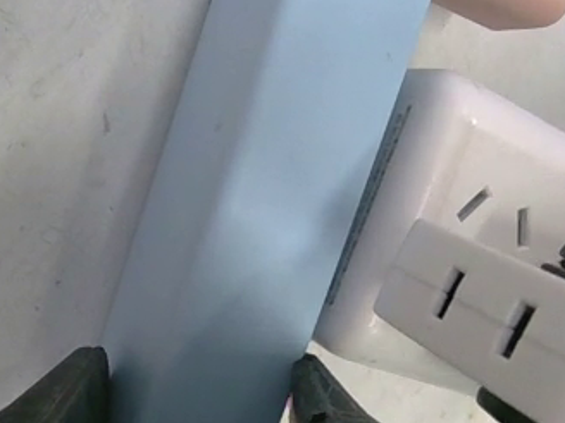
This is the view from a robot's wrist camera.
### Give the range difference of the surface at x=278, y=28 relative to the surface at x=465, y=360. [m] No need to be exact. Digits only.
0.02

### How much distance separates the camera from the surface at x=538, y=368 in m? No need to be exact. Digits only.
0.09

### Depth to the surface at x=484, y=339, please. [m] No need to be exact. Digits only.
0.10

